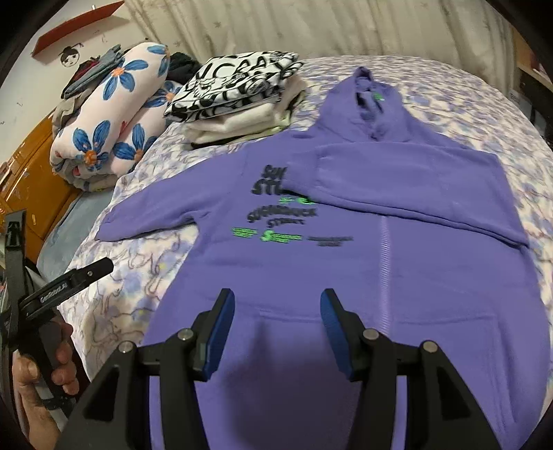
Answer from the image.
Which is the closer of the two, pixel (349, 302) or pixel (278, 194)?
pixel (349, 302)
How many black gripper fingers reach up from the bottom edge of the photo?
Two black gripper fingers reach up from the bottom edge.
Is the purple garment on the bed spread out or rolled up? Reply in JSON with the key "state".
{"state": "spread out"}
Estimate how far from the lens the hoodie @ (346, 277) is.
19.8 cm
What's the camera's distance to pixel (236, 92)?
35.6 cm
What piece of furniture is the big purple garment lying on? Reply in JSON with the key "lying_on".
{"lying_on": "bed"}
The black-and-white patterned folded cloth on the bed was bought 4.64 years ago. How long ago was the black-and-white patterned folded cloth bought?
It was bought 4.64 years ago.
